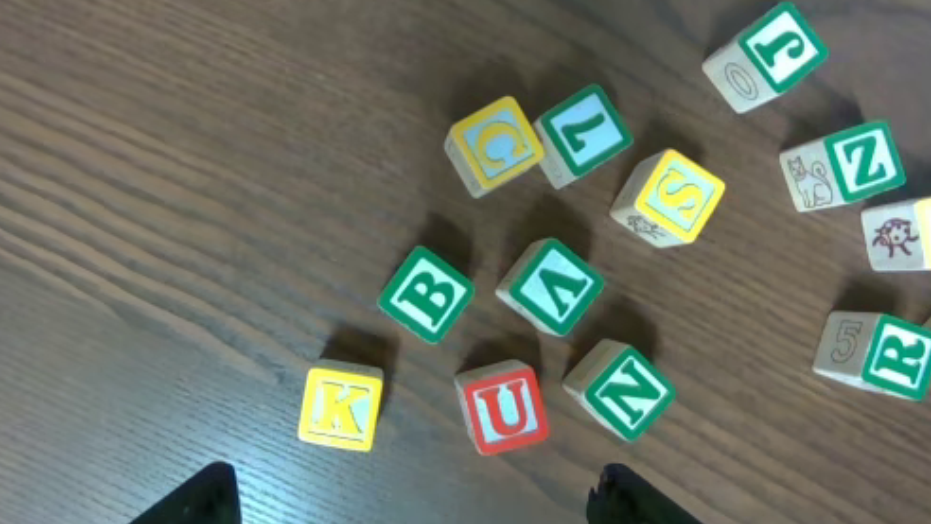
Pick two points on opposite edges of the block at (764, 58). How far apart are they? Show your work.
Real size ≈ 3.0 cm
Opposite edges: (744, 32), (788, 89)
Apparent size = √((788 − 744)² + (89 − 32)²) = 72 px
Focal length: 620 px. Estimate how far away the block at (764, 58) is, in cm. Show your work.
Distance = focal length × real size / apparent size = 620 × 3.0 / 72 = 25.8 cm
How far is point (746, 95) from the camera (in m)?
0.272
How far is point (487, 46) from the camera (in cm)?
28.1
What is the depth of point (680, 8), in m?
0.285
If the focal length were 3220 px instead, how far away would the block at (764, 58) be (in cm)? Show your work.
Distance = focal length × real size / apparent size = 3220 × 3.0 / 72 = 134.2 cm
